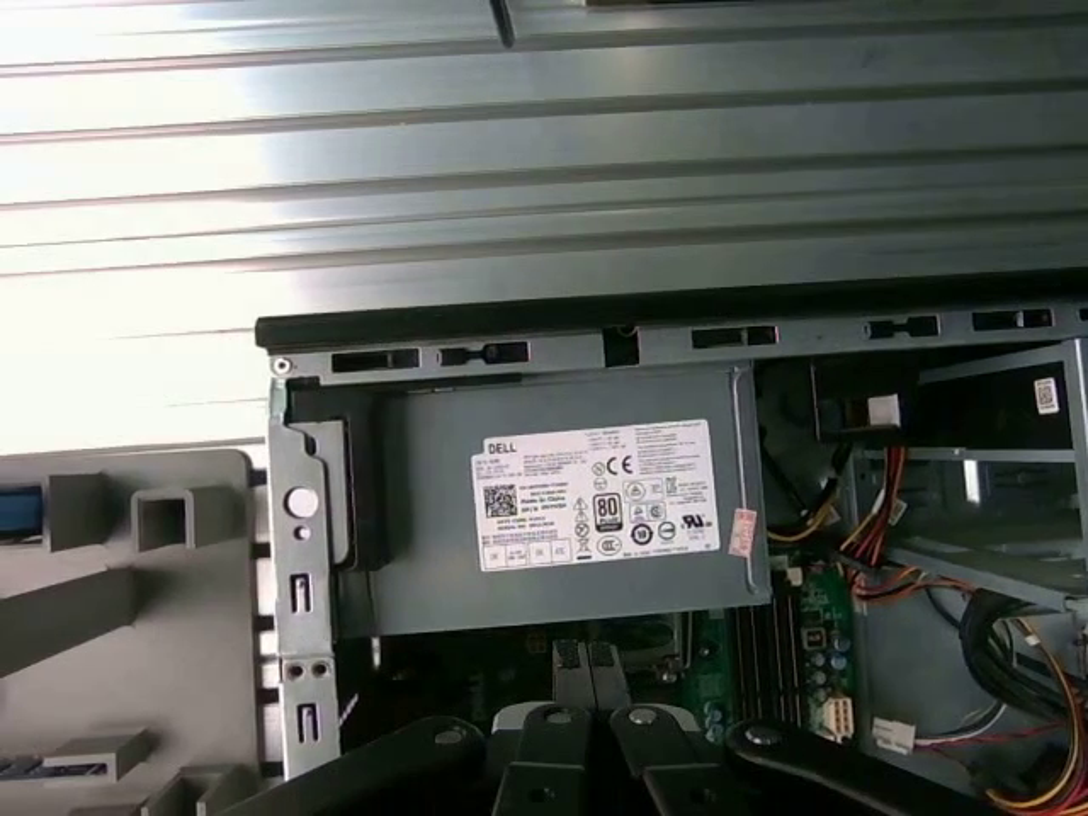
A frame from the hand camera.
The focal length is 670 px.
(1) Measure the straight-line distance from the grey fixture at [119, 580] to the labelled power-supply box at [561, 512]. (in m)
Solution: approximately 0.270 metres
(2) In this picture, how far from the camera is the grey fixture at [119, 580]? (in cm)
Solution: approximately 34.9 centimetres
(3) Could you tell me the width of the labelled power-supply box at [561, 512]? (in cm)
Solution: approximately 7.8 centimetres
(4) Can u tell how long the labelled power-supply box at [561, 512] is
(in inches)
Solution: approximately 4.7 inches
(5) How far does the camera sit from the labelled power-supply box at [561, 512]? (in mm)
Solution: approximately 216 millimetres
